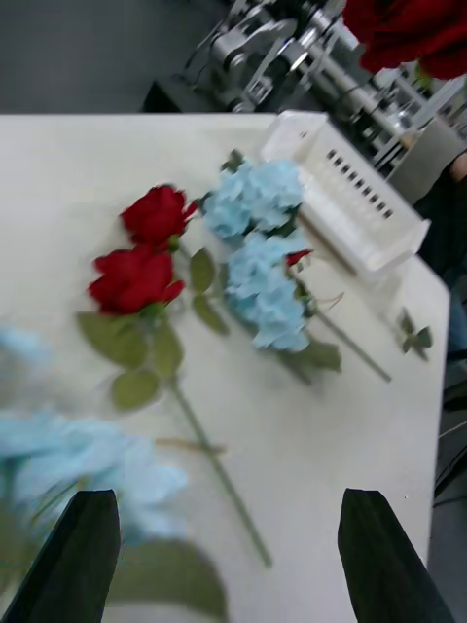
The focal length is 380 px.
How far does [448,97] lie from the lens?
454.6cm

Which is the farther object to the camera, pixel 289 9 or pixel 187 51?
pixel 187 51

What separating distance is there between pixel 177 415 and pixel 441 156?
1.52 metres

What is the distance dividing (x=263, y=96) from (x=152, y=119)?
4.739ft

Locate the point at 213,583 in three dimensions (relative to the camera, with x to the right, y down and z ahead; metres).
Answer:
(-0.014, 0.210, 0.291)

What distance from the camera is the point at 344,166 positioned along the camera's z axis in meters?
0.92

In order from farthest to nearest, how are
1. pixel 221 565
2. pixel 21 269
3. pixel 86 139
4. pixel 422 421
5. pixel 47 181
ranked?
pixel 422 421, pixel 86 139, pixel 47 181, pixel 21 269, pixel 221 565

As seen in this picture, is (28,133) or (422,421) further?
(422,421)

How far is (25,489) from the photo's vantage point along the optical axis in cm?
23.8

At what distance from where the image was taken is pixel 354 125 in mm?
3707

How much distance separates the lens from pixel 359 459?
46.7 centimetres

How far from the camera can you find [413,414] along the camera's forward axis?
1.977ft

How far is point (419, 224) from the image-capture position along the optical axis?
2.851 ft

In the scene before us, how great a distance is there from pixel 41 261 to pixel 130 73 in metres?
2.63

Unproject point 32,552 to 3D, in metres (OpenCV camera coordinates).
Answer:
(-0.127, 0.154, 0.241)

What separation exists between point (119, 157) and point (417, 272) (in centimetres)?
82.7

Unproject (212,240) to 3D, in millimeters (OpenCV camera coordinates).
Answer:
(-27, -103, 553)

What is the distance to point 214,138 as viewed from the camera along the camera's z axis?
76.1 cm

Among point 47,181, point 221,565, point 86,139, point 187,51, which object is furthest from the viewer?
point 187,51

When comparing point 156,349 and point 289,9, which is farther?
point 289,9

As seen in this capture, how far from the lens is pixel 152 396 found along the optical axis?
13.52 inches

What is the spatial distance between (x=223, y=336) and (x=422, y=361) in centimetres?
46.9

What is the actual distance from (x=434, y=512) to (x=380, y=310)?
1458mm
